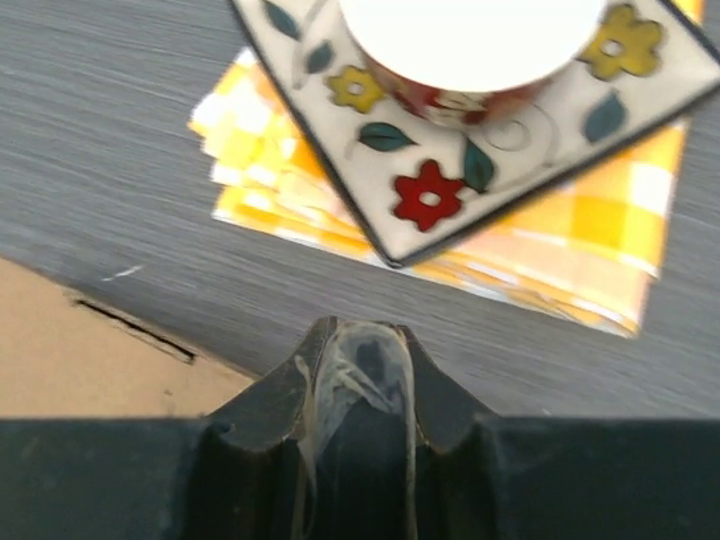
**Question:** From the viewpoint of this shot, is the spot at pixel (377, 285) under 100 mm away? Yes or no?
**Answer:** No.

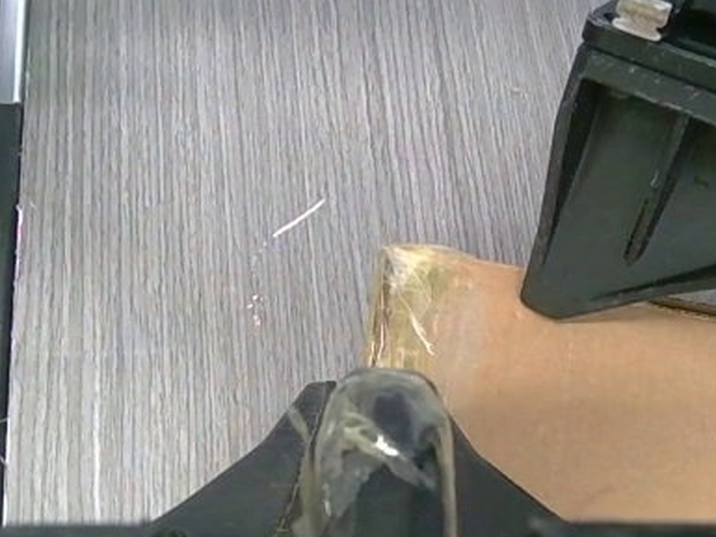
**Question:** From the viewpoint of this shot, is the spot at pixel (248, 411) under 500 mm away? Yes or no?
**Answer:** Yes.

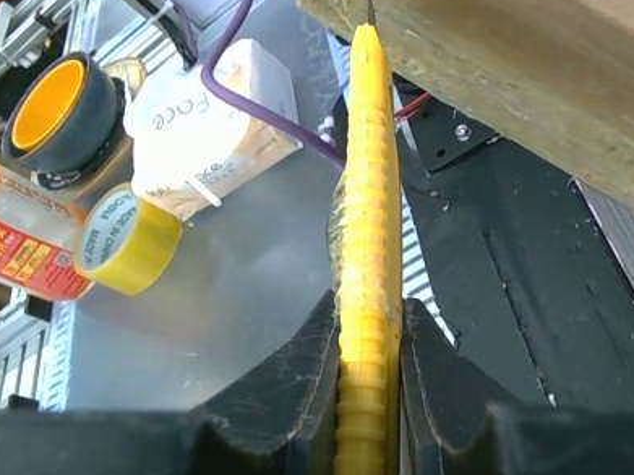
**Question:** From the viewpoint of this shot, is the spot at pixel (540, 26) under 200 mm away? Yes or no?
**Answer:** Yes.

